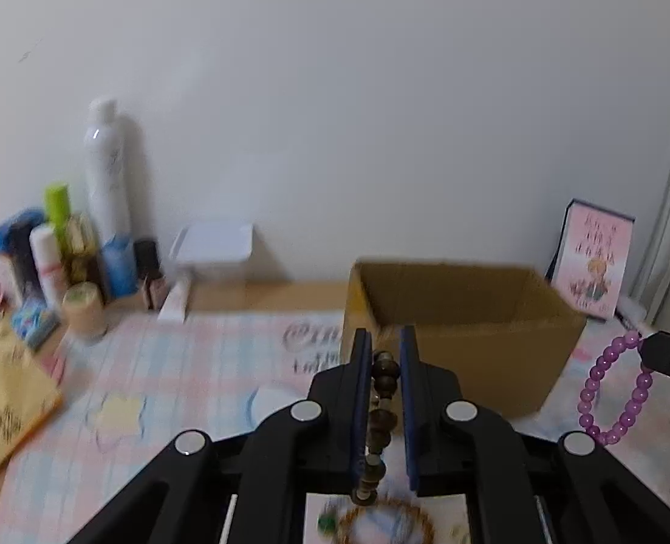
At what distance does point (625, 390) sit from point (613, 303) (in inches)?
5.60

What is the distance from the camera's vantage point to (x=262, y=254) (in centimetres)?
49.1

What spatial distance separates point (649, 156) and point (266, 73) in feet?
2.275

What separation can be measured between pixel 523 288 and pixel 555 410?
0.429 feet

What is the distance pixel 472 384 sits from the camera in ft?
0.844

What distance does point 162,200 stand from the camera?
0.434 meters

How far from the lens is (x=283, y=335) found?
39.7 cm

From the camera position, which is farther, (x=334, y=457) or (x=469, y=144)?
(x=469, y=144)

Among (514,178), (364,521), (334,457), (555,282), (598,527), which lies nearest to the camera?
(598,527)

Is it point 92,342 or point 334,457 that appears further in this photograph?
point 92,342

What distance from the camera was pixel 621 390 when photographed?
0.317 metres

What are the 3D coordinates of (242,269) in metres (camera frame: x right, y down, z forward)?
(-0.125, -0.003, 0.495)

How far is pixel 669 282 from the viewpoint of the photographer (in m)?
0.492

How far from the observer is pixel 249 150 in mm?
425

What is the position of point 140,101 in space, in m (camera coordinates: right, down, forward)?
(-0.242, -0.196, 0.371)

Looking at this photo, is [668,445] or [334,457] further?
[668,445]

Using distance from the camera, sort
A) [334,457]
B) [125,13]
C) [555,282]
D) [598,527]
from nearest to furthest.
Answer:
[598,527]
[334,457]
[125,13]
[555,282]

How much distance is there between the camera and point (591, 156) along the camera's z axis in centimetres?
49.0

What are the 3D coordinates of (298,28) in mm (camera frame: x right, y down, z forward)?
(-52, -276, 364)

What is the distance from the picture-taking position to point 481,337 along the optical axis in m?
0.233

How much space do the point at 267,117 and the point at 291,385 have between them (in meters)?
0.297

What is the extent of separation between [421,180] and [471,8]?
248 millimetres

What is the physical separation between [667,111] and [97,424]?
98.3 cm
